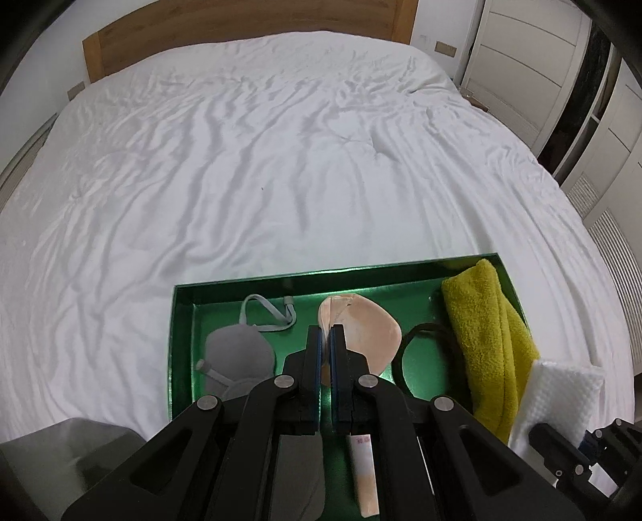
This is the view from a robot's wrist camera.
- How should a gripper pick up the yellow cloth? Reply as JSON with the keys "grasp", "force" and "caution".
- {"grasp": "pinch a raised fold near the top of the cloth", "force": "light to moderate", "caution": "lift slowly so it does not drag the nearby items"}
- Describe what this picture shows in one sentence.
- A black gripper reaches over a shiny green tray of small items, including a yellow cloth and soft grey and beige things, at the foot of a bed with a white sheet and a wooden headboard.
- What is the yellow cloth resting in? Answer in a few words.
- The green tray
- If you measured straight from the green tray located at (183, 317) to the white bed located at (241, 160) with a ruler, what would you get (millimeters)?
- 211 millimeters.
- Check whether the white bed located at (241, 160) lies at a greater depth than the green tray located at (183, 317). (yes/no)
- Yes.
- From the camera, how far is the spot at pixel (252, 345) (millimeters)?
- 154 millimeters.
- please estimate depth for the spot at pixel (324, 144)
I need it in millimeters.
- 322 millimeters.
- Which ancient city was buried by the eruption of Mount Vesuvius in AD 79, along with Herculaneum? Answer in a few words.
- Pompeii
